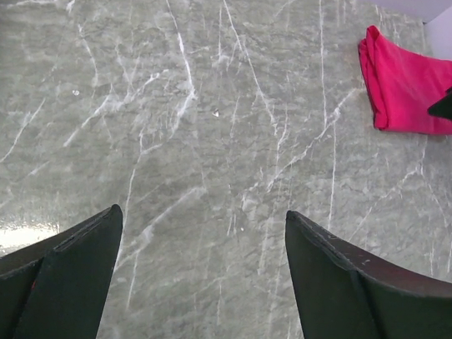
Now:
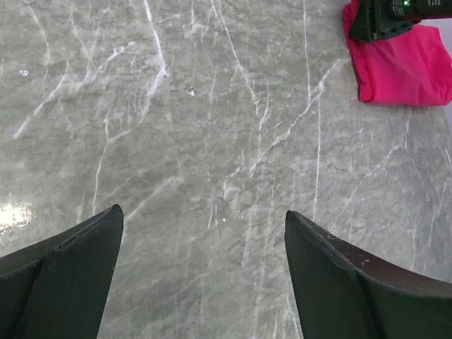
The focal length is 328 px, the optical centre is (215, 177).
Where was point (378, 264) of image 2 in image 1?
on the gripper
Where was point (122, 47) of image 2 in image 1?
[157, 74]
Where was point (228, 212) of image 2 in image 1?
[246, 223]
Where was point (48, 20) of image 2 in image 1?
[98, 50]
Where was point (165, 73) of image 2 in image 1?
[194, 97]
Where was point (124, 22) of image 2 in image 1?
[160, 53]
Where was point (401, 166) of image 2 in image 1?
[417, 190]
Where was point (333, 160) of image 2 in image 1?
[347, 181]
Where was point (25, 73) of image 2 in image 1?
[77, 93]
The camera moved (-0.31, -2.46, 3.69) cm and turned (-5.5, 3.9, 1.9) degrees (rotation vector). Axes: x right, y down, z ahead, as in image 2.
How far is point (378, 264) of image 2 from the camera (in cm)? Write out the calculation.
In image 1: it moves with the camera, so can't triangulate
Estimated depth ≈ 8.6 cm
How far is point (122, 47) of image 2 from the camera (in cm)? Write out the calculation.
In image 1: (157, 74)
Lens distortion: small
Without the rotation = (157, 74) rotated by (5.5, -3.9, -1.9) degrees = (127, 39)
Shift in y = 39 - 47 = -8 px, too small to triangulate
Estimated depth ≈ 36.6 cm
